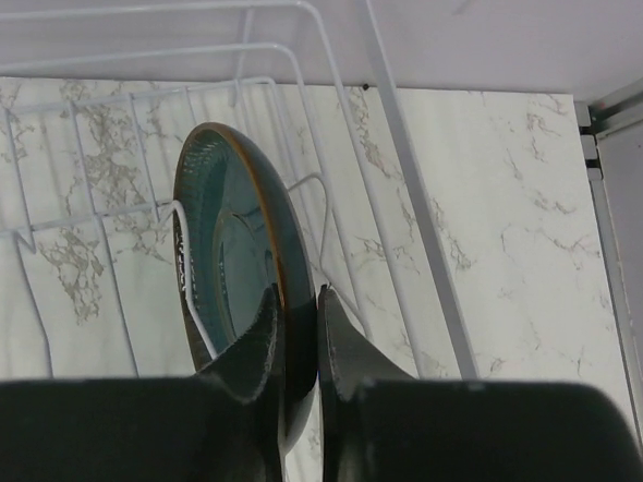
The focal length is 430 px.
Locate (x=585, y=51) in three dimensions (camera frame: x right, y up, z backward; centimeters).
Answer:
(17.9, 12.8, -29.1)

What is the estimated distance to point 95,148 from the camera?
23.8 centimetres

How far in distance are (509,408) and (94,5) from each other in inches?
8.78

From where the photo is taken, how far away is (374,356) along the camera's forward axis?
89 millimetres

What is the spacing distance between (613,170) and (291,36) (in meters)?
0.314

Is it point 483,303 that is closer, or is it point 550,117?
point 483,303

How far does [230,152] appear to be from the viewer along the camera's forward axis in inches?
6.58

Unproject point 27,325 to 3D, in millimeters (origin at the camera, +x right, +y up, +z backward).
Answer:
(-153, -44, -215)

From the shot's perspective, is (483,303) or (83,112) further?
(483,303)

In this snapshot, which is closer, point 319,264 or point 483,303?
point 319,264

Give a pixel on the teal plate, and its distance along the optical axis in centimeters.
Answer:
(229,262), 20.1 centimeters

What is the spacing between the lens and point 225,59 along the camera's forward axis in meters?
0.243

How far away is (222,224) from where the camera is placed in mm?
201

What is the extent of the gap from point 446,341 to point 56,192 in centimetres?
25.4

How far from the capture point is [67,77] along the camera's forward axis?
23.8 cm

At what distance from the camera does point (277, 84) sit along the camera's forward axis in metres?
0.275

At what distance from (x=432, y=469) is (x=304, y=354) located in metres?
0.088

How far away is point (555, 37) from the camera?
269 mm
